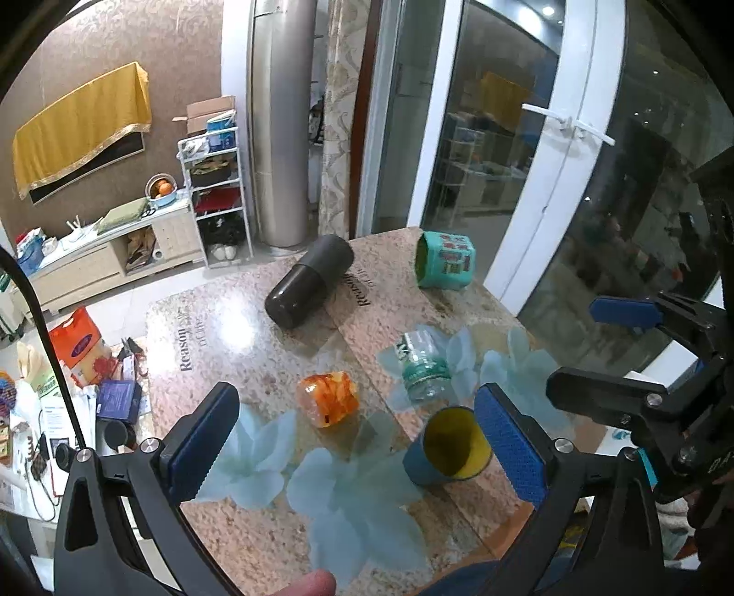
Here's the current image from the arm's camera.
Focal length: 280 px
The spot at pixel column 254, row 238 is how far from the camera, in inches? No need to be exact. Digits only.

69

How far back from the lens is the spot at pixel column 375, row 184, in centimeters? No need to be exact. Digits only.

160

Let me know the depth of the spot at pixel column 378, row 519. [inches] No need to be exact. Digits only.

10

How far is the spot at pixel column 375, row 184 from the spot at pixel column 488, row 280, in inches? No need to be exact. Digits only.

39

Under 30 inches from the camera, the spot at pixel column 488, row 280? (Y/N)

N

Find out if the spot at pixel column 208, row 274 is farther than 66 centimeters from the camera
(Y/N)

Y

